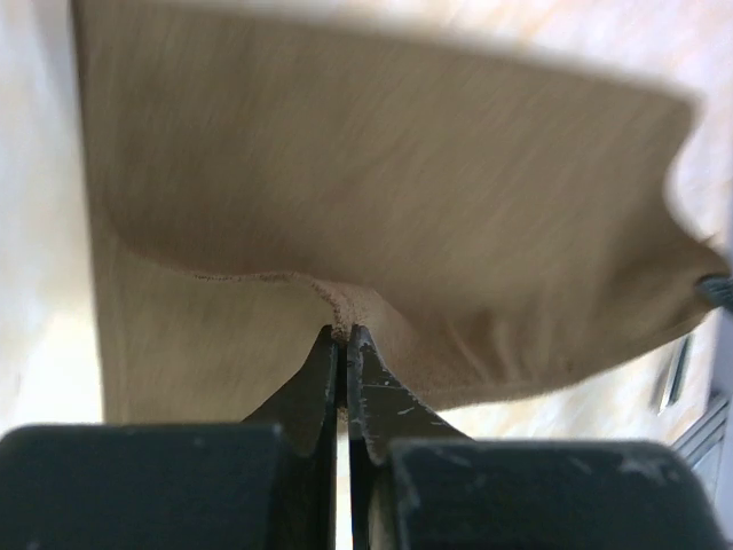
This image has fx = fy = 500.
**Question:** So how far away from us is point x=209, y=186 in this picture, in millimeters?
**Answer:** 216 mm

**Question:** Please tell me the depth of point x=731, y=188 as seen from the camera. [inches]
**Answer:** 22.5 in

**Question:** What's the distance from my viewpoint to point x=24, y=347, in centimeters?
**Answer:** 18.9 cm

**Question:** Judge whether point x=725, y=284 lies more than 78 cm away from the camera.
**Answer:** no

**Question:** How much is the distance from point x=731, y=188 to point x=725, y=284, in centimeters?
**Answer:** 23.3 cm

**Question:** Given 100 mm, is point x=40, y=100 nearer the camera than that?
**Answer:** no

